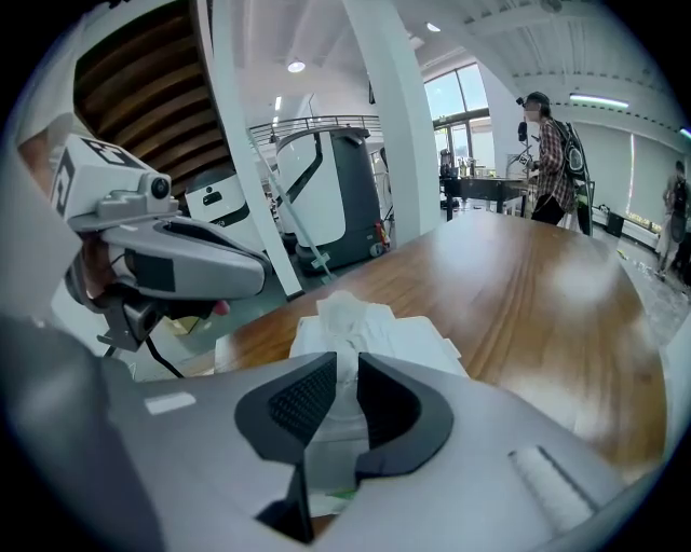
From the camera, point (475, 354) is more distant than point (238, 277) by 2.5 in.
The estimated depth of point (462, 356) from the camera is 5.7 in.
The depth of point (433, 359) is 5.7 in.
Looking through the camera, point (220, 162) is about 63.6 in away.
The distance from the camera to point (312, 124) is 180.2 in.
